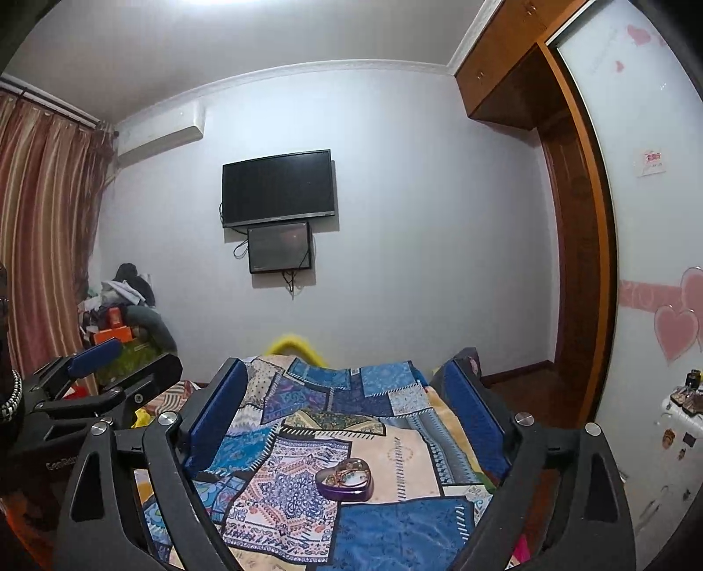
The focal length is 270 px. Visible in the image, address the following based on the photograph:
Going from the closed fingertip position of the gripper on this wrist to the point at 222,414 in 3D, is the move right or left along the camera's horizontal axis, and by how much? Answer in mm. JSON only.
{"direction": "left", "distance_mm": 49}

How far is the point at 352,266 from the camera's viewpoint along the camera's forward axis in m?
1.681

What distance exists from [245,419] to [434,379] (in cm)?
134.7

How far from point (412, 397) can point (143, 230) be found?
83.06 inches

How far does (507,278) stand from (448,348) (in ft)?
2.213

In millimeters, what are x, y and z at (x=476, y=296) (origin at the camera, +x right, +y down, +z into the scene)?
(917, 41, 1707)

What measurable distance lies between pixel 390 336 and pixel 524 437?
5.532 feet

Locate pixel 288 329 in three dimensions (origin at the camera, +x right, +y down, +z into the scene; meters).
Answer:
(-0.350, 0.247, 1.710)

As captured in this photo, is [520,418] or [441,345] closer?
[520,418]

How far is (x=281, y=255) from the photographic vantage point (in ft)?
5.248

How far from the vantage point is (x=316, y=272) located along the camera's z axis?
168.3 centimetres

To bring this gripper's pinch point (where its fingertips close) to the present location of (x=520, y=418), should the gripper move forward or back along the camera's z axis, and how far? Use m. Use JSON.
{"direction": "back", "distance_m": 0.052}

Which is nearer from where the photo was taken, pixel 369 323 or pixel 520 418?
pixel 520 418

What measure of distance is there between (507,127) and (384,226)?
4.630ft

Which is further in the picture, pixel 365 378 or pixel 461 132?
pixel 461 132

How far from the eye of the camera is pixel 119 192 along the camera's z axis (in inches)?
63.09

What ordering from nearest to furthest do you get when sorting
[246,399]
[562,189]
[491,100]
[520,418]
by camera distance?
[520,418] < [246,399] < [491,100] < [562,189]

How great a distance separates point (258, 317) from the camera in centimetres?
170.4

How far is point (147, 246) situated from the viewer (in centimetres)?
165.2

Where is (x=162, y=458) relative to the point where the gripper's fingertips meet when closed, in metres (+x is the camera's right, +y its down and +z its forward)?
(-0.057, 0.016, -0.071)

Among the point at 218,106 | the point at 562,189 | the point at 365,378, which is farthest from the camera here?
the point at 218,106

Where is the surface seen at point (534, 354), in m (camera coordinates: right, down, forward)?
(1.553, 0.516, 1.763)

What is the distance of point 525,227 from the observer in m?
1.669

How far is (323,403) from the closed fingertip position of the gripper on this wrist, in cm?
80.1

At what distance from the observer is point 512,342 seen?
174.5cm

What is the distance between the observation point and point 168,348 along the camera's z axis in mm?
1653

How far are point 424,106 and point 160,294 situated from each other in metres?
2.393
